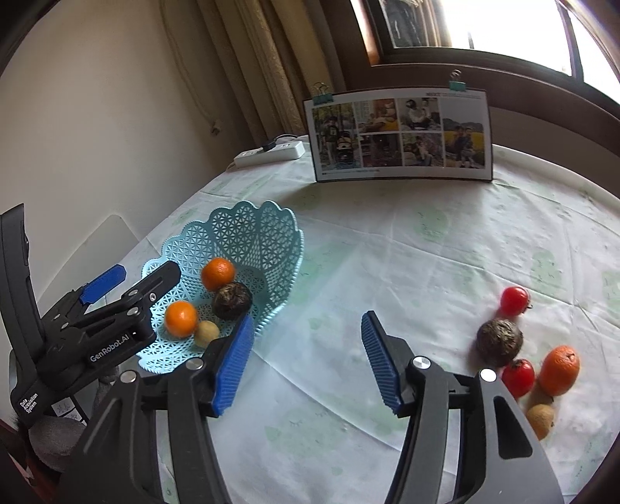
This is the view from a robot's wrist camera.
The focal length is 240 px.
The distance separating the clipped photo board at x=401, y=136 and the surface at x=207, y=88 is roughly 78cm.
By my estimate, the dark brown wrinkled fruit at x=231, y=301 is 21cm from the camera.
Looking through the camera, the surface at x=302, y=137 is about 57cm away.
In the real scene, the dark brown wrinkled fruit at x=231, y=301 and the light blue lattice basket at x=267, y=233 are separated by 9cm, point to point.
By my estimate, the surface at x=207, y=88 is 67cm from the camera.
Measured point to point, the surface at x=255, y=218 and the surface at x=302, y=137 are 40cm apart.
